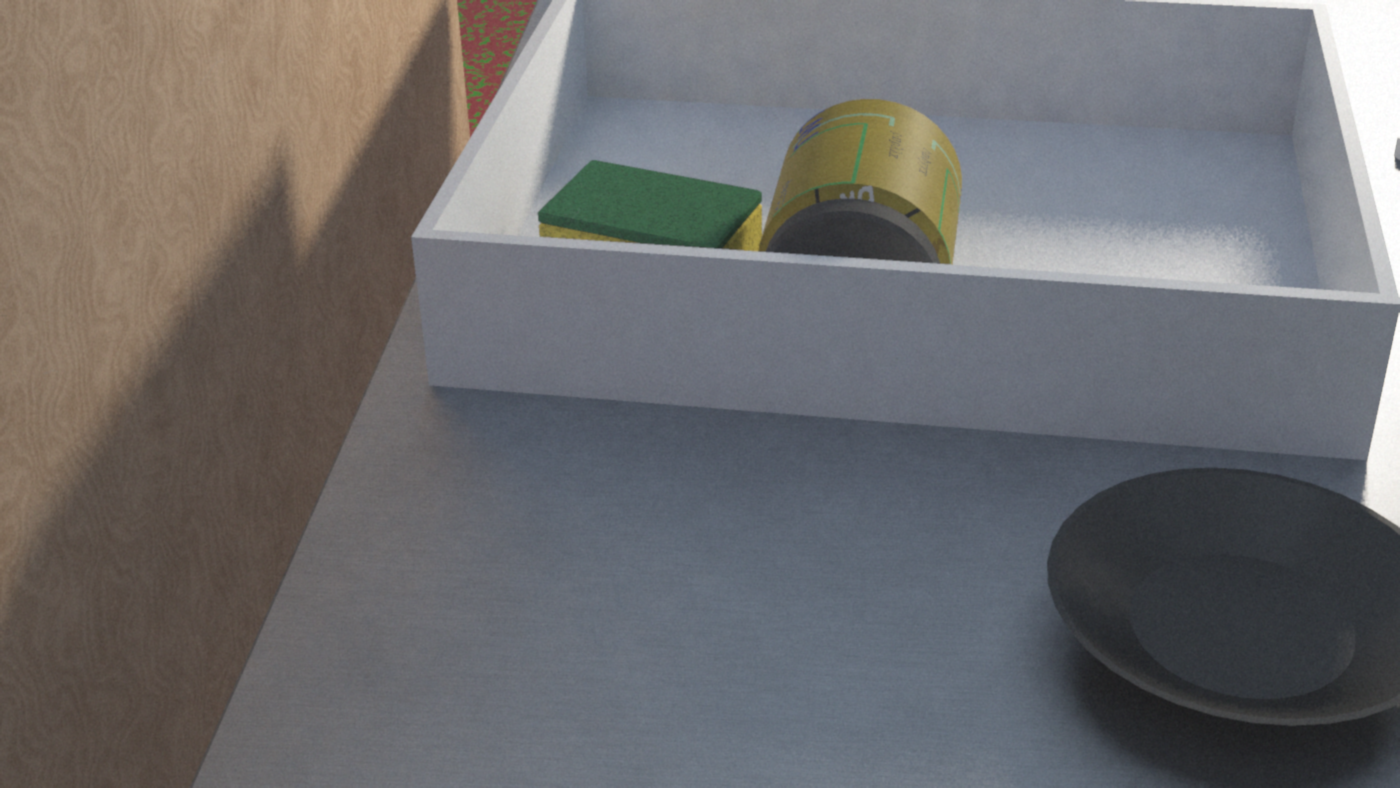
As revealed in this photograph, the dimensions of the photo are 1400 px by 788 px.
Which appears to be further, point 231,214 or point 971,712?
point 231,214

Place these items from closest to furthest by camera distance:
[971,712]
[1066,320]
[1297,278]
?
[971,712] → [1066,320] → [1297,278]

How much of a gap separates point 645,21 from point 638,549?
403 mm

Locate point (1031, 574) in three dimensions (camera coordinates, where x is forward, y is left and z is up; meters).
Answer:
(0.731, -0.126, -0.069)

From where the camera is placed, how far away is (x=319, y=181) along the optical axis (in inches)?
42.33

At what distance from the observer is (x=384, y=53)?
3.938 ft

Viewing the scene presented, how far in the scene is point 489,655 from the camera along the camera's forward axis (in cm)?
69.9

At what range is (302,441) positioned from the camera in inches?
41.86

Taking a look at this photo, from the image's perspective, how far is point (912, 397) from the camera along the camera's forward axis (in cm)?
80.8

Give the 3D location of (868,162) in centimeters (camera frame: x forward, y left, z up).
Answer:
(82.6, -7.3, 10.0)

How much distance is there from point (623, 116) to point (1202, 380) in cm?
40.3

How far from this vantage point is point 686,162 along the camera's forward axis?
1.014 m

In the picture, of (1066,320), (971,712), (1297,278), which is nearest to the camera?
(971,712)

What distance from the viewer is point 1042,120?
1045 millimetres

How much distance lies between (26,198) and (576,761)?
0.962 ft

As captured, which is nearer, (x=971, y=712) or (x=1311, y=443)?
(x=971, y=712)

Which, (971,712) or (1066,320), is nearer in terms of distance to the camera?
(971,712)

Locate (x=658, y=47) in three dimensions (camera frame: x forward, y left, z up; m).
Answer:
(1.059, 0.023, 0.191)

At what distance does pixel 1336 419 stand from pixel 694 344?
26.5cm

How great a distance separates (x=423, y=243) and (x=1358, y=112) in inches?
21.49

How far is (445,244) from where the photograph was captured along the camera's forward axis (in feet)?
2.641

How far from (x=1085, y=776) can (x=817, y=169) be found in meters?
0.304

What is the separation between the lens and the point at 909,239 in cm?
79.9
